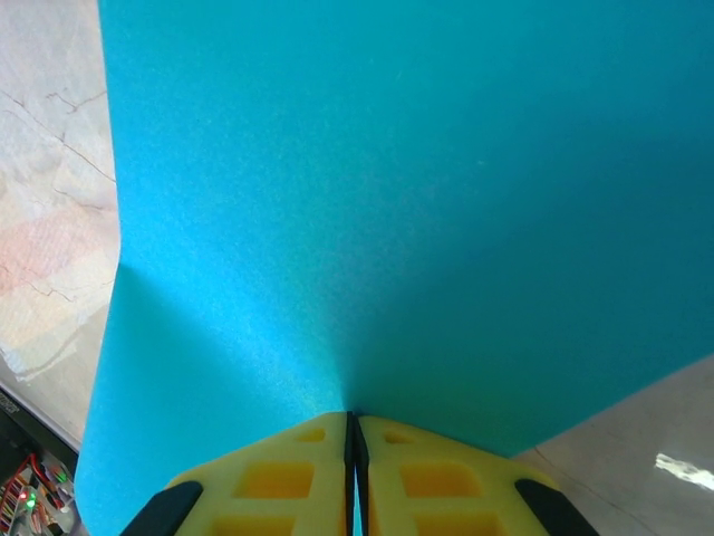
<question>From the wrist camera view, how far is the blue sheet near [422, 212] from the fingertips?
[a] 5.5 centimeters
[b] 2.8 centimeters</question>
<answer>a</answer>
